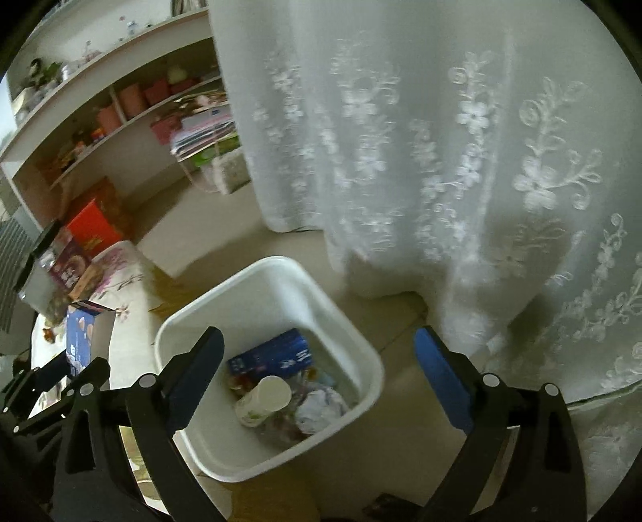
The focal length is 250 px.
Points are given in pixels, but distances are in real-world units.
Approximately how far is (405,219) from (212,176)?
0.817 metres

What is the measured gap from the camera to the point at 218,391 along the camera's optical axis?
34.4 centimetres

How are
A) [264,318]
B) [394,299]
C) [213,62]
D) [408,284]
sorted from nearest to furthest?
[264,318] → [408,284] → [394,299] → [213,62]

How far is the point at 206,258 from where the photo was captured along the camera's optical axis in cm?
71.7

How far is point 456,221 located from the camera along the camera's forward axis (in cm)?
31.7

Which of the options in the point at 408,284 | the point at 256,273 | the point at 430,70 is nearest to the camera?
the point at 430,70

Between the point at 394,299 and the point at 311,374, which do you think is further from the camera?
the point at 394,299

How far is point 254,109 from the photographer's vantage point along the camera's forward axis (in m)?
0.409

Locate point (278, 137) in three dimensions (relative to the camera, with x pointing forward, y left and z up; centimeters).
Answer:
(46.4, 9.1, 25.8)

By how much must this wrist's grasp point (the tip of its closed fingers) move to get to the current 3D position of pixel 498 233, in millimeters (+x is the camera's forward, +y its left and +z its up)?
(44, -151, 62)

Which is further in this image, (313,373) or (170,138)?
(170,138)

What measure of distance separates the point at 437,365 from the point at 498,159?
0.180 metres

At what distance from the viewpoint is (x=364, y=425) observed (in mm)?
394

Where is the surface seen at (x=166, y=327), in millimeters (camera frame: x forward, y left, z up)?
(273, 206, -87)

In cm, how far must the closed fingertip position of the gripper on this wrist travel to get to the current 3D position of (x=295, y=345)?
29.9

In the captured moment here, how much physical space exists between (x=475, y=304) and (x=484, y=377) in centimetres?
20.0

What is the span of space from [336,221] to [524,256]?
31.5 centimetres

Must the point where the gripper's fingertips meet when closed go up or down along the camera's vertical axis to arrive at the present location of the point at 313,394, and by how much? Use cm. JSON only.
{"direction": "down", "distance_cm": 17.9}

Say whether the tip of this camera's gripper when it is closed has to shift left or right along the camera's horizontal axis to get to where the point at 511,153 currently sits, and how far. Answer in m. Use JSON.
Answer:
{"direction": "right", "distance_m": 0.141}

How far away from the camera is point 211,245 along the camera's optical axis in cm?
75.1

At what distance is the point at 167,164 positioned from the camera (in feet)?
3.371

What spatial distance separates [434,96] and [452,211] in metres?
0.166

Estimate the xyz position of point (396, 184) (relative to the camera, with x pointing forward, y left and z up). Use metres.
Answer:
(0.291, -0.094, 0.097)

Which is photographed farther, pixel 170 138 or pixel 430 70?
pixel 170 138

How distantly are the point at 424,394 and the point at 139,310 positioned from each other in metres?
0.530

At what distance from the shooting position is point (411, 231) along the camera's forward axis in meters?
0.363

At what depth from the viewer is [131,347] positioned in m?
0.260
